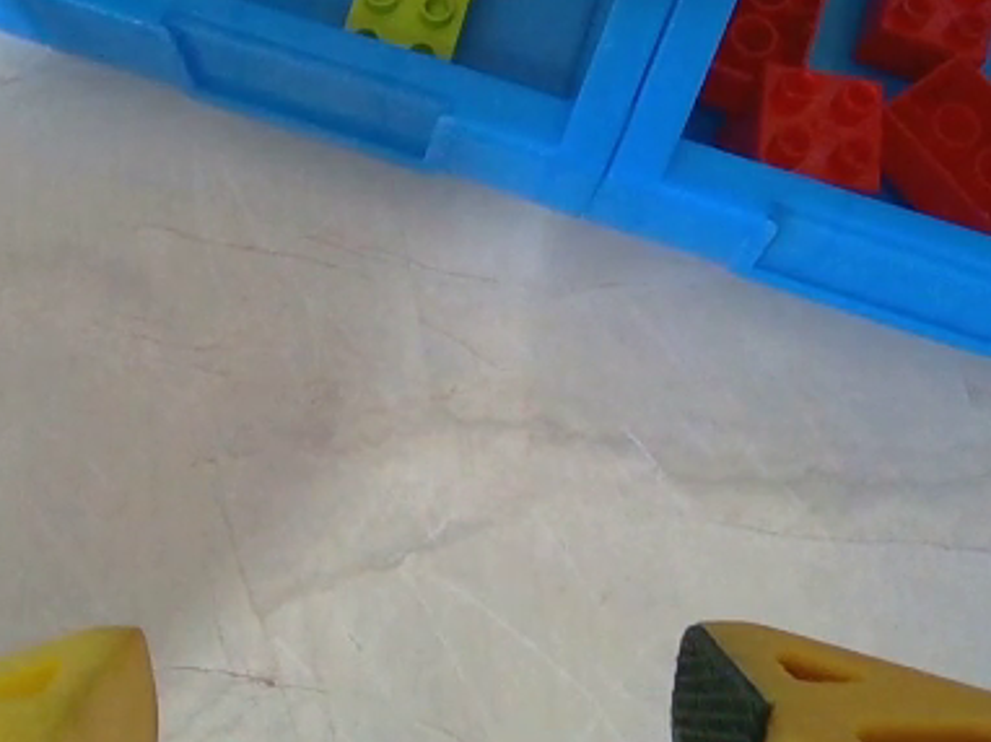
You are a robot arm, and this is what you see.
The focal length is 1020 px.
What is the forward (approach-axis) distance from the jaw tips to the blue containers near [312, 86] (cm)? 18.0
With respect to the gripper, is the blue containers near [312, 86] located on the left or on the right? left
